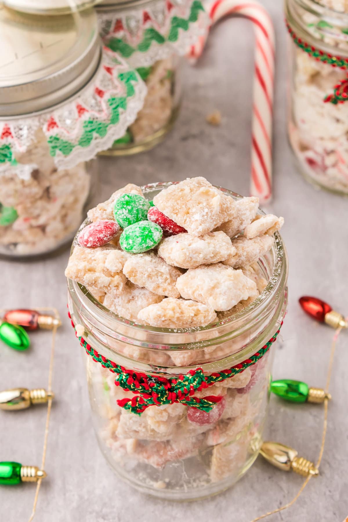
Lengthwise, the green christmas light bulb ornament at (298, 391) comes in at around 2.6 cm.
The real-world width of the jar filled with snack mix at (180, 342) is close to 6.9 cm.
Of the red christmas light bulb ornament at (31, 319) and the chex cereal piece at (195, 206), the camera is farther from the red christmas light bulb ornament.
